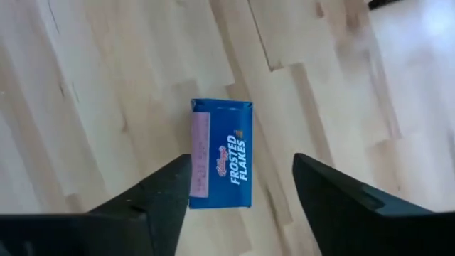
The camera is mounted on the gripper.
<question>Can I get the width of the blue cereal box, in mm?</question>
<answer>39 mm</answer>
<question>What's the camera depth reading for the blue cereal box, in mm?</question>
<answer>148 mm</answer>
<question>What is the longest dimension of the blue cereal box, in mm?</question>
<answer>70 mm</answer>
